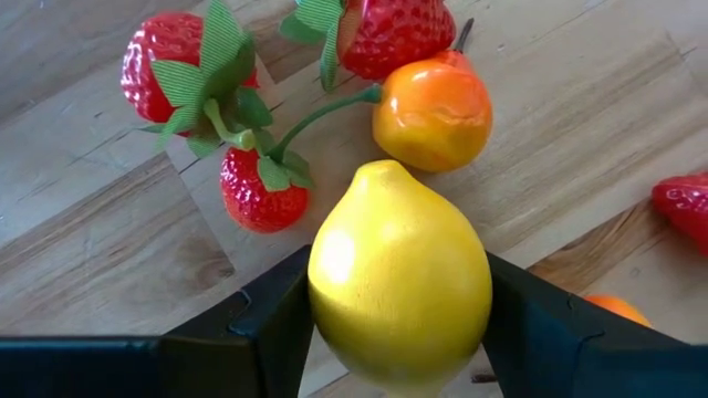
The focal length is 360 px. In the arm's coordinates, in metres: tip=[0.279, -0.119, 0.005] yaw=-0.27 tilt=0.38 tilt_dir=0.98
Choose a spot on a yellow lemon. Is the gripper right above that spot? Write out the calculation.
Yellow lemon: at (399, 274)
Where the gripper would land: (389, 264)
Offset right in the image ≈ -0.006 m (measured in the arm's xy plane; from this camera angle, the point appears right of the landing spot)
Offset up in the image ≈ 0.004 m
Image right, in the arm's axes = (cos(yaw), sin(yaw)) = (cos(-0.27), sin(-0.27)) = (0.964, -0.267)
Image up, in the arm's axes = (-sin(yaw), cos(yaw)) = (0.267, 0.964)
Move = offset right × image right + offset up × image up = -0.006 × (0.964, -0.267) + 0.004 × (0.267, 0.964) = (-0.005, 0.005) m
New position = tip + move = (0.279, -0.119) + (-0.005, 0.005) = (0.274, -0.114) m
Distance to move = √((-0.005)² + 0.005²) = 0.007 m
Lined up (within 0.02 m)? 0.007 < 0.02, so yes
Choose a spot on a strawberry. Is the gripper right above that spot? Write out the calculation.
Strawberry: at (679, 194)
Where the gripper would land: (389, 264)
Offset right in the image ≈ 0.081 m
Offset up in the image ≈ 0.020 m
Image right, in the arm's axes = (cos(yaw), sin(yaw)) = (cos(-0.27), sin(-0.27)) = (0.964, -0.267)
Image up, in the arm's axes = (-sin(yaw), cos(yaw)) = (0.267, 0.964)
Move = offset right × image right + offset up × image up = 0.081 × (0.964, -0.267) + 0.020 × (0.267, 0.964) = (0.083, -0.002) m
New position = tip + move = (0.279, -0.119) + (0.083, -0.002) = (0.362, -0.121) m
Distance to move = √(0.083² + (-0.002)²) = 0.083 m
Lined up (within 0.02 m)? 0.083 ≥ 0.02, so no
